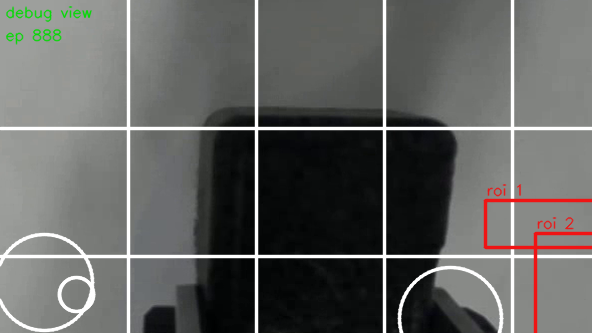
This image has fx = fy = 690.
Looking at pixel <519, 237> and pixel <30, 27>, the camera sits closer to pixel <30, 27>.
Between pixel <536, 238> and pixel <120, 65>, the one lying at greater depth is pixel <536, 238>.
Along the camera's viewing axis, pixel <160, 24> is 22.5 cm out.
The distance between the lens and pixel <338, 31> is 25.0 cm.
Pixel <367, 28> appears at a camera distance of 25.5 cm.
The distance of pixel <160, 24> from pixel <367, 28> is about 7.4 cm.
